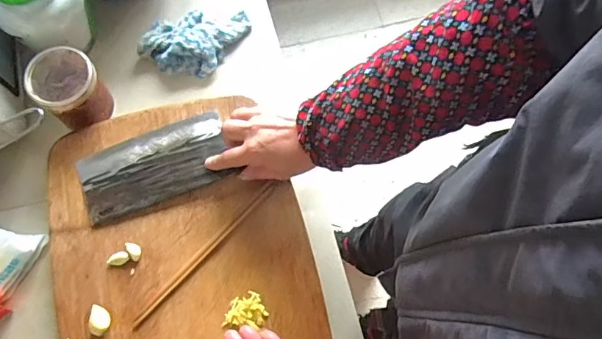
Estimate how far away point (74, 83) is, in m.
0.56
